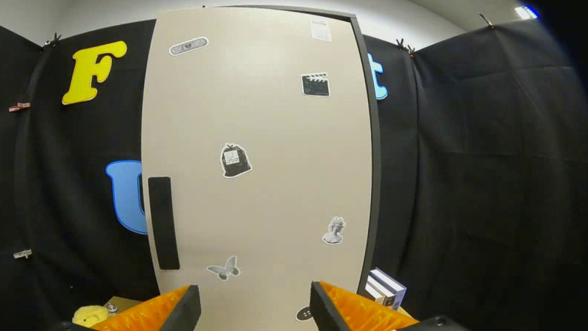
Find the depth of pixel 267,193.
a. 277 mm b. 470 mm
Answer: a. 277 mm
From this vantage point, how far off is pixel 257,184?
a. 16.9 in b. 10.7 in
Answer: b. 10.7 in
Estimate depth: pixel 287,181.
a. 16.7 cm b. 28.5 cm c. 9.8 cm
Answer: b. 28.5 cm
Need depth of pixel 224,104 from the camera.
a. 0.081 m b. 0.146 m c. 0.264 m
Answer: c. 0.264 m
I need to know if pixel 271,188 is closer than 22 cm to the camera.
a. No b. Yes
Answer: a. No
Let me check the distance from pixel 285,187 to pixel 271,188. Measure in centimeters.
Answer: 1.7 cm
